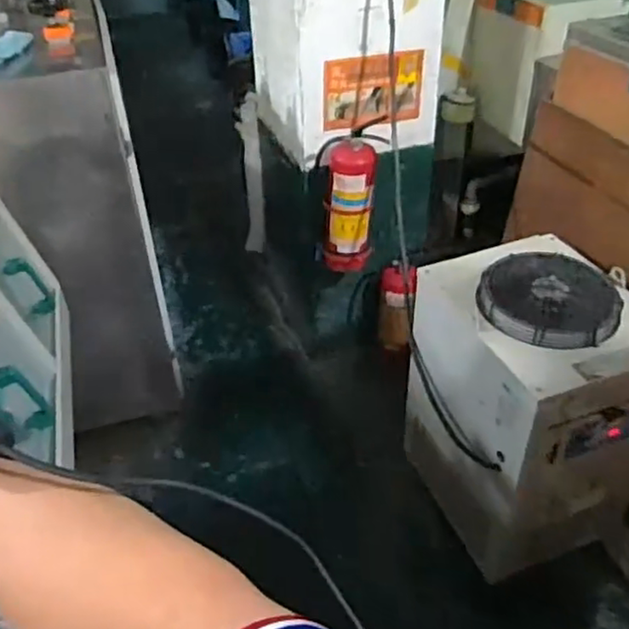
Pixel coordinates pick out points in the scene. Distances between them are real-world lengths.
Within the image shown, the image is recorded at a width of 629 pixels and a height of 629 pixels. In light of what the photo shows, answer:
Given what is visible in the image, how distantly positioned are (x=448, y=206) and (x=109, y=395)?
1474 millimetres

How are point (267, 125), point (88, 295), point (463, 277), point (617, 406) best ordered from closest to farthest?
point (617, 406) → point (463, 277) → point (88, 295) → point (267, 125)

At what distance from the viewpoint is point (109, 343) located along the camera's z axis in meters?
1.827

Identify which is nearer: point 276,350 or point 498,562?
point 498,562

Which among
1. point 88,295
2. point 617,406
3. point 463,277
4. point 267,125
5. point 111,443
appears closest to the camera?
point 617,406

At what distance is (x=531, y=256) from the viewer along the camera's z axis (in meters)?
1.440

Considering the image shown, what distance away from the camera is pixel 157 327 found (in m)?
1.908

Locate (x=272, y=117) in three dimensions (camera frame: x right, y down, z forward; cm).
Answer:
(-15.3, -70.9, 224.9)

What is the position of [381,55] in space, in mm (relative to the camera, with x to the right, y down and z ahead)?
(181, -708, 1722)

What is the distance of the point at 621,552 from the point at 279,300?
1.589 metres

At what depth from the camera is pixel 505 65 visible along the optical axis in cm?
194.7

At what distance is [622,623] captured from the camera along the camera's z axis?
169.5 centimetres

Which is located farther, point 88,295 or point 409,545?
point 409,545

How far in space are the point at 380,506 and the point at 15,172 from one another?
1501 mm

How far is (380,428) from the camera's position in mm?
2209

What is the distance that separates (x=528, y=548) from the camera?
59.60 inches

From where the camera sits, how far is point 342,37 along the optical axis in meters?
1.684

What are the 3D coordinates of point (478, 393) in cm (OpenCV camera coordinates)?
(36.0, 17.3, 143.8)

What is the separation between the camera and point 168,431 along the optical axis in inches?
80.90

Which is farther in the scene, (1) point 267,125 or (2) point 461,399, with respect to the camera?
(1) point 267,125

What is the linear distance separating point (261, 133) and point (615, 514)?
5.521 ft

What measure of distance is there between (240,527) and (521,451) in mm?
1104

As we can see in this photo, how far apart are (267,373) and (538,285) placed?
47.53 inches
